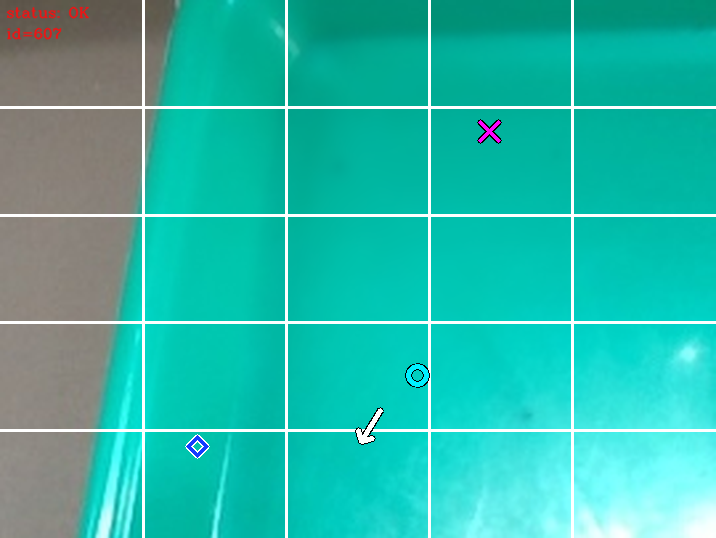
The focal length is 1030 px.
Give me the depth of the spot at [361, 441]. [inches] 8.9 inches
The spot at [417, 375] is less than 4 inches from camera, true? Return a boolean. false
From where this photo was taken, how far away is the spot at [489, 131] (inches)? 9.6 inches
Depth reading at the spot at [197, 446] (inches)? 8.9 inches
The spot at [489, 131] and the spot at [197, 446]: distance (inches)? 3.9 inches
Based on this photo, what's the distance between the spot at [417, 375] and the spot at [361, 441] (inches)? 0.8 inches
